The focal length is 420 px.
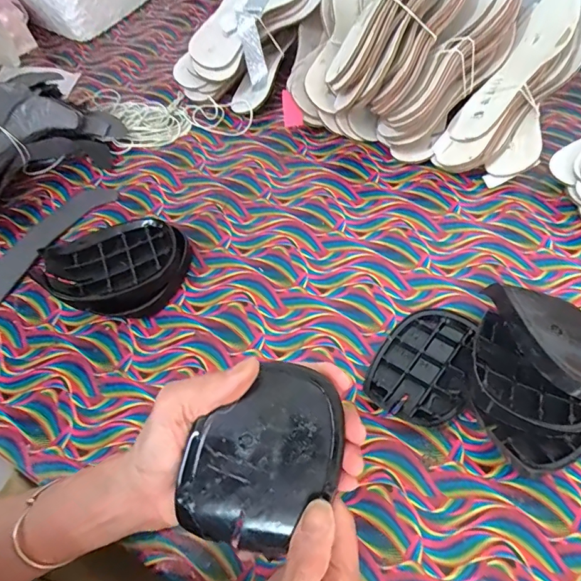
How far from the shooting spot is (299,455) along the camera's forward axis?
0.246 meters

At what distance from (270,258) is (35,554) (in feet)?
1.029

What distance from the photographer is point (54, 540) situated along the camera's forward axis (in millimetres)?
280

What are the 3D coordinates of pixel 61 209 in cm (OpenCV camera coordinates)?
(-27.4, -9.6, 52.6)

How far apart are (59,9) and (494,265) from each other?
800mm

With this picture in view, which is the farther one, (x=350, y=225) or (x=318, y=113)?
(x=318, y=113)

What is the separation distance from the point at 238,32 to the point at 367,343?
452 mm

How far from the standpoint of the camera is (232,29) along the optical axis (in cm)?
58.0

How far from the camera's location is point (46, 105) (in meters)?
0.552

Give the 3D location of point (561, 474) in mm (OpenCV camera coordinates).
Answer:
(217, 147, 316)

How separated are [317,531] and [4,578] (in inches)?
9.65

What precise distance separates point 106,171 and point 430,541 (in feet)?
1.781

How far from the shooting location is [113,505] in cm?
26.6

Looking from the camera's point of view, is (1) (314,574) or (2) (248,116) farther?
(2) (248,116)

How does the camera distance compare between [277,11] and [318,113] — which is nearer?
[318,113]

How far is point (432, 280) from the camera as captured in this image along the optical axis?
1.385 ft

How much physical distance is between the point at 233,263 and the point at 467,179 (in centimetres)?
28.9

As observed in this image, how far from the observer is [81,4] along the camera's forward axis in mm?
731

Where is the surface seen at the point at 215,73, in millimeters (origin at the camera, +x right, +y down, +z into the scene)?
(-100, -293, 593)

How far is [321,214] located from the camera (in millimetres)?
484

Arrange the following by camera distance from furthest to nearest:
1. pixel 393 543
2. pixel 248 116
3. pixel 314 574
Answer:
pixel 248 116 > pixel 393 543 > pixel 314 574

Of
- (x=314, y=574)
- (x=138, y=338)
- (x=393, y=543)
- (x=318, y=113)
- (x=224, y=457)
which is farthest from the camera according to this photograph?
(x=318, y=113)

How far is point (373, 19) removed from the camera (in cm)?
46.6
